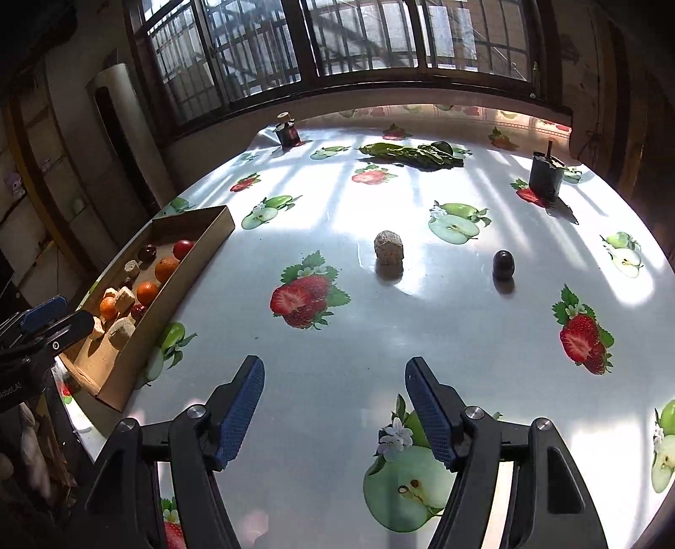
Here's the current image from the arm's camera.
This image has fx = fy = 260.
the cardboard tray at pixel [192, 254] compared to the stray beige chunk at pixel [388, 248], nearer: the stray beige chunk
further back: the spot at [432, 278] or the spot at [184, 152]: the spot at [184, 152]
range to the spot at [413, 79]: 92 cm
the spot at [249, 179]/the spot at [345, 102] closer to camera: the spot at [249, 179]
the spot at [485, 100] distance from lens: 79 cm
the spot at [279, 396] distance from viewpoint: 17 cm
